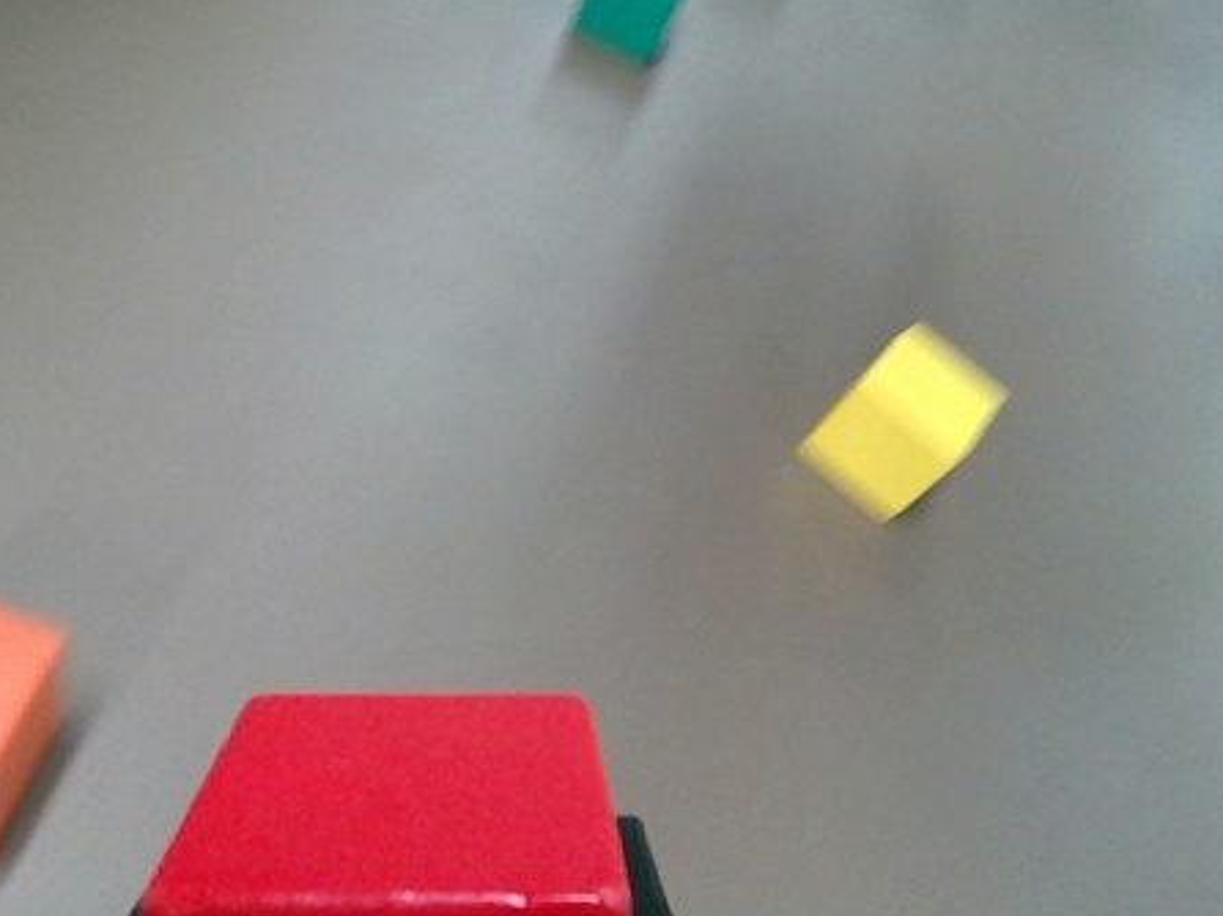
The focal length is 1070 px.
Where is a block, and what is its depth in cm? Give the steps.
Position in the image: (382, 909)
Endpoints: (141, 906), (629, 906)
Size in the image = 629 − 141 = 488 px
Real size ≈ 4.9 cm
Depth = focal length × real size / size in the image = 1070 × 4.9 / 488 = 10.7 cm
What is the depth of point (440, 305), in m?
0.439
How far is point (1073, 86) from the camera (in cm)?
78.5
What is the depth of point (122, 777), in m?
0.294
